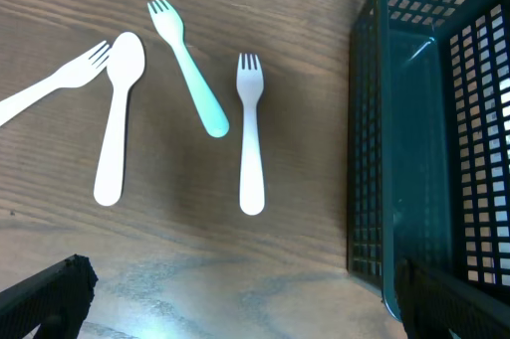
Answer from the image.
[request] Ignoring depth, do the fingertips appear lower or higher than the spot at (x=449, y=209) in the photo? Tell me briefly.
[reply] The fingertips are lower in the photo.
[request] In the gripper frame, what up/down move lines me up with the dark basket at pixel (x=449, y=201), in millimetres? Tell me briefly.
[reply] The gripper should go 100 mm down.
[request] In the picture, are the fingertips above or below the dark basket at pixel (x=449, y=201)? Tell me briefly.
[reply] In the picture, the fingertips are below the dark basket at pixel (x=449, y=201).
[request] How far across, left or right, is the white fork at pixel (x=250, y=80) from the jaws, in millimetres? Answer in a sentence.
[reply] The side-to-side move that centers the gripper on the white fork at pixel (x=250, y=80) is 10 mm right.
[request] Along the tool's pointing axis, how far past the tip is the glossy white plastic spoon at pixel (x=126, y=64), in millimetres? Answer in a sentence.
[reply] The gripper's remaining advance to be level with the glossy white plastic spoon at pixel (x=126, y=64) is 241 mm.
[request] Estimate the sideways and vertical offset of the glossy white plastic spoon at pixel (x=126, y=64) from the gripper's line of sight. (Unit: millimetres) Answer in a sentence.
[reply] Lining the jaws up with the glossy white plastic spoon at pixel (x=126, y=64) requires a translation of 108 mm left and 20 mm up.
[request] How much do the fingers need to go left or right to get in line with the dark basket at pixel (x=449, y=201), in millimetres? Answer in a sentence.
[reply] Laterally, the dark basket lies away from the gripper tips by 203 mm right.
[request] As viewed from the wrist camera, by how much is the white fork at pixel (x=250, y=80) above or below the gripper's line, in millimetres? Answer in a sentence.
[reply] For the arm to point straight at the white fork at pixel (x=250, y=80), its up/down shift in the gripper's own frame is 4 mm up.
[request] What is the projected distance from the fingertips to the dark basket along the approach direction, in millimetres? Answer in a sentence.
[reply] To be level with the dark basket, the gripper must still advance 191 mm.
